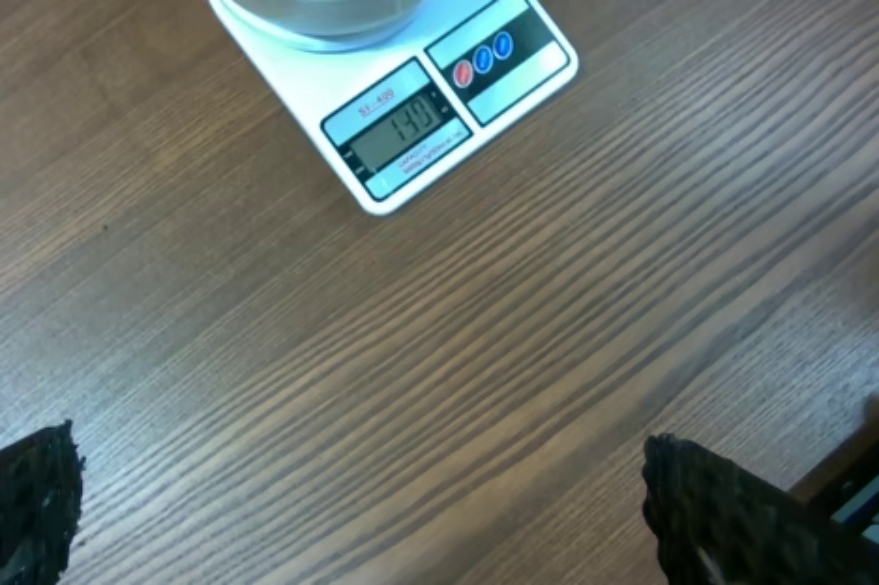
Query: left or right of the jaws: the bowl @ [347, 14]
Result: left
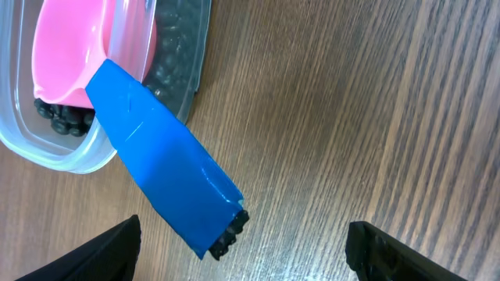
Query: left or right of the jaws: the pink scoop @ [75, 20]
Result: left
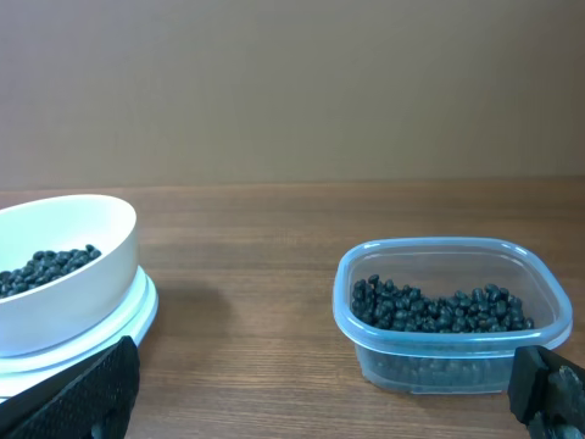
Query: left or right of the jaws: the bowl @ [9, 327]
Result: left
